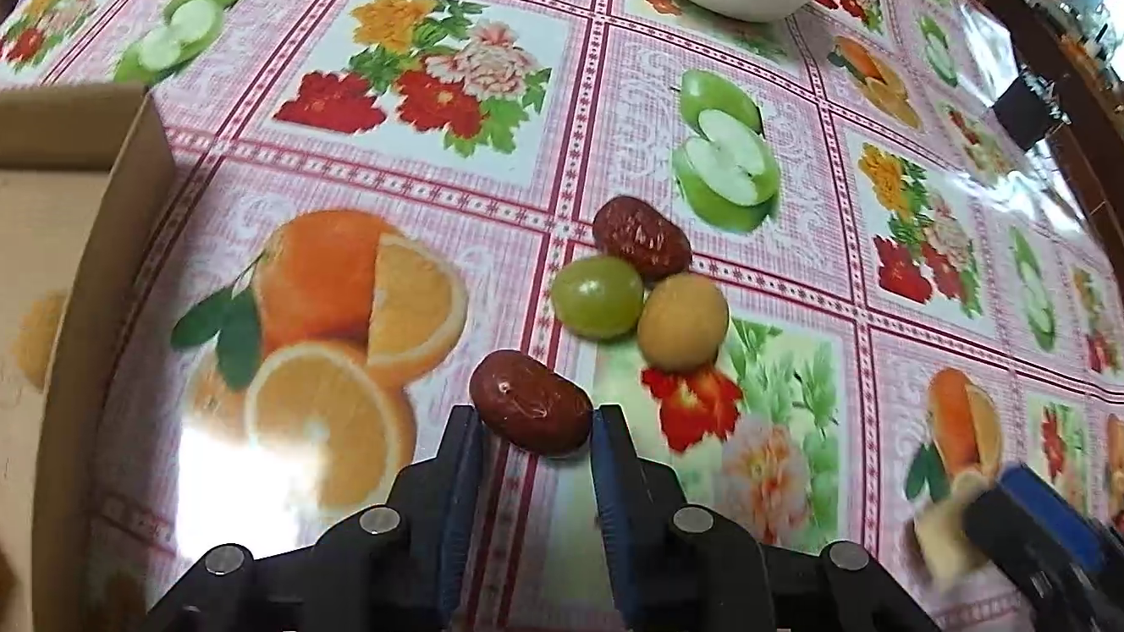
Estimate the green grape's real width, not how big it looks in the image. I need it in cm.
about 2.6 centimeters

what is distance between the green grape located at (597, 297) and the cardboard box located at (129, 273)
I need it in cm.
about 13.7 centimeters

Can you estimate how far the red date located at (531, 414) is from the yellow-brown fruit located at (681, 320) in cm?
about 4.7 centimeters

